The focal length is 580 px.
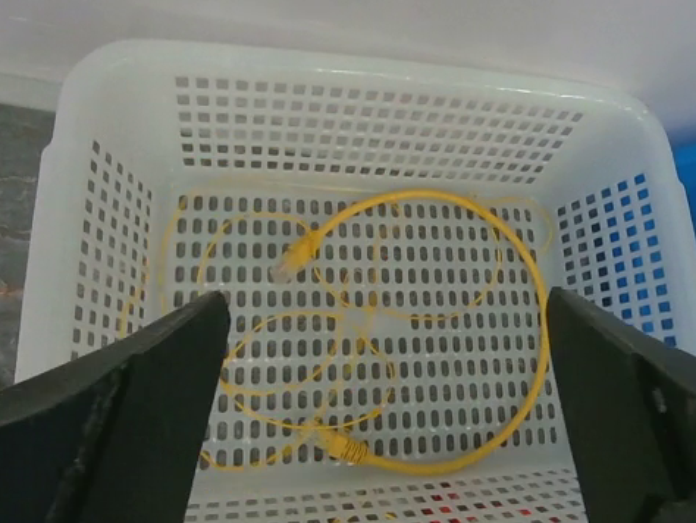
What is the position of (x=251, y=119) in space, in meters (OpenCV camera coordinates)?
(-0.056, -0.084, 0.342)

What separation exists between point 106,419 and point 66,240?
20.3 centimetres

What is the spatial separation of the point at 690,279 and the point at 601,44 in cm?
14.6

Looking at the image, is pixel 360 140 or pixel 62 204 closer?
pixel 62 204

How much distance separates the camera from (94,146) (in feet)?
0.948

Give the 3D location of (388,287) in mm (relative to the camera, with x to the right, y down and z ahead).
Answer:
(28, 17, 391)

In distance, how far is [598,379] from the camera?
110 millimetres

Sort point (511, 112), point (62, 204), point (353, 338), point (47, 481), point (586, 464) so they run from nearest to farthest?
point (47, 481)
point (586, 464)
point (62, 204)
point (511, 112)
point (353, 338)

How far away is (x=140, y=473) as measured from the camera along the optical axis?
102 mm

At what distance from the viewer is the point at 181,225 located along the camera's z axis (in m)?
0.378

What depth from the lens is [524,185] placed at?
0.417 metres

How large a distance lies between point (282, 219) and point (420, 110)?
0.384 ft

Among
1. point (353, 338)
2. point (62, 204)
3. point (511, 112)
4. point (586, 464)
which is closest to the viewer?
point (586, 464)

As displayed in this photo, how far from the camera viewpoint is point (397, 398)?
37.4cm

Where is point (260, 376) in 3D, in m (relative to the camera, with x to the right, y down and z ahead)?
(-0.053, 0.070, 0.362)

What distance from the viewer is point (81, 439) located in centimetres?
8.3

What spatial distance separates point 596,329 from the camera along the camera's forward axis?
11.1 centimetres

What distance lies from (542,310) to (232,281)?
215 mm

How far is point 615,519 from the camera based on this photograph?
0.337 ft

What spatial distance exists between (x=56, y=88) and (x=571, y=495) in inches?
16.15

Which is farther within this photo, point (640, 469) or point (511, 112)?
point (511, 112)

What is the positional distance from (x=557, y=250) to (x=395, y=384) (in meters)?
0.153

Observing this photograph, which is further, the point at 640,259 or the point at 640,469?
the point at 640,259
